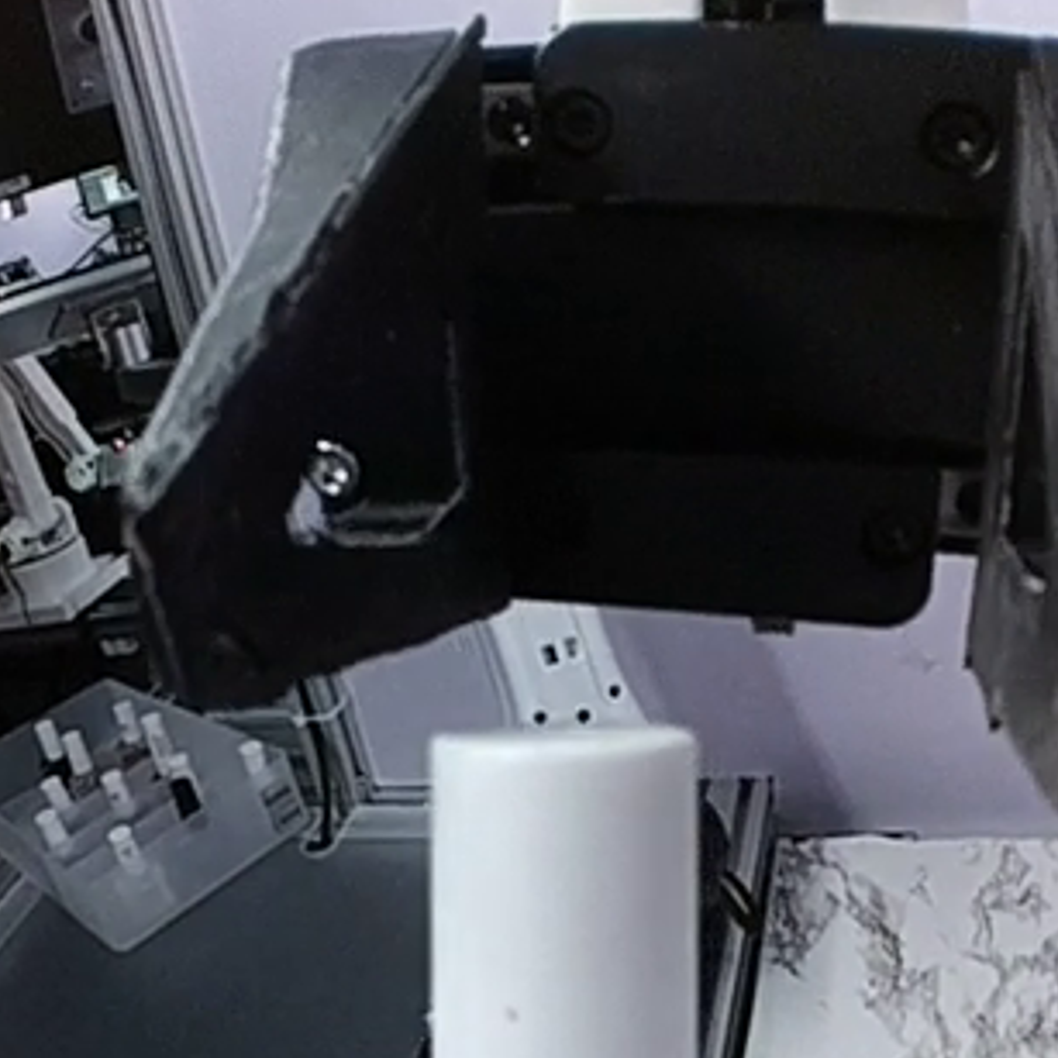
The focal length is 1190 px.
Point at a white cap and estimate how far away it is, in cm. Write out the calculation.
Location: (563, 828)
Edge pixels: (432, 994), (694, 994)
Apparent size = 694 - 432 = 262 px
True size ≈ 1.5 cm
Distance = focal length · true size / apparent size = 1190 · 1.5 / 262 = 6.8 cm
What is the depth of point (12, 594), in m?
1.292
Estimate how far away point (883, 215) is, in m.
0.119
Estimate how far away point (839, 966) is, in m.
0.603
